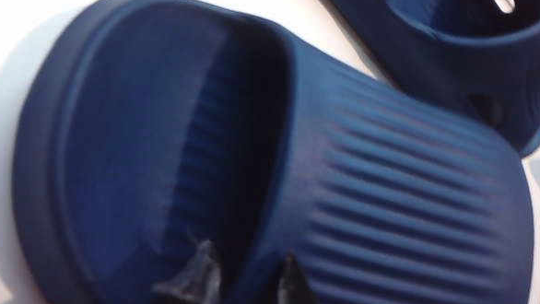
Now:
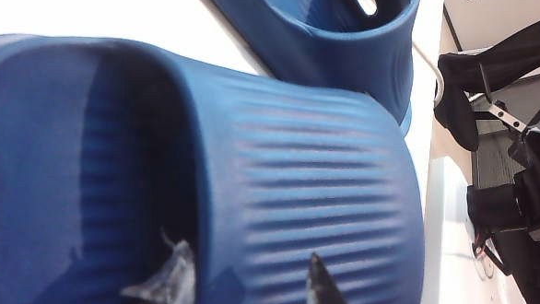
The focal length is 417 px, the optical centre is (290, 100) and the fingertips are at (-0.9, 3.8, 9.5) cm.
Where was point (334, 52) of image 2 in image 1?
[461, 57]
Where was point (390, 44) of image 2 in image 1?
[527, 51]
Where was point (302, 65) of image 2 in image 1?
[424, 70]
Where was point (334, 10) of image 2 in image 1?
[465, 10]
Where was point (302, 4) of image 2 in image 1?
[428, 4]
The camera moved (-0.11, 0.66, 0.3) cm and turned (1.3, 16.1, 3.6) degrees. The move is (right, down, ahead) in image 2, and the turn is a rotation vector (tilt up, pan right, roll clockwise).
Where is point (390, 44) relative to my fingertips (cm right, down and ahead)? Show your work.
Same point in image 1: (527, 51)
Lens distortion: small
Without the rotation = (527, 51) rotated by (-1.3, -16.1, -3.6) degrees = (387, 56)
Shift in y = 56 - 44 = 12 px
Pixels from centre = 56 - 100 = -44 px
Depth = (focal length × move down - pixels from centre × move ahead) / shift = (417 × 0.66 - (-44) × 0.3) / 12 = (275.22 - (-13.2)) / 12 = 288.42 / 12 = 24.0 cm
Right of the camera = (x - centre x) × depth / focal length = (390 - 290) × 24.0 / 417 = 5.8 cm
Down from the camera = (y - centre y) × depth / focal length = (44 - 100) × 24.0 / 417 = -3.2 cm
Offset = (right, down, depth) - fingertips = (5.8, -3.2, 24.0) - (-0.9, 3.8, 9.5) = (6.7, -7.0, 14.5) cm
Between the fingers? no
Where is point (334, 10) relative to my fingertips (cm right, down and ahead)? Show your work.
Same point in image 1: (465, 10)
Lens distortion: small
Without the rotation = (465, 10) rotated by (-1.3, -16.1, -3.6) degrees = (333, 19)
Shift in y = 19 - 10 = 9 px, too small to triangulate
Depth ≈ 29.5 cm
Right of the camera = (x - centre x) × depth / focal length = (334 - 290) × 29.5 / 417 = 3.1 cm
Down from the camera = (y - centre y) × depth / focal length = (10 - 100) × 29.5 / 417 = -6.4 cm
Offset = (right, down, depth) - fingertips = (3.1, -6.4, 29.5) - (-0.9, 3.8, 9.5) = (4.0, -10.2, 20.0) cm
Between the fingers? no
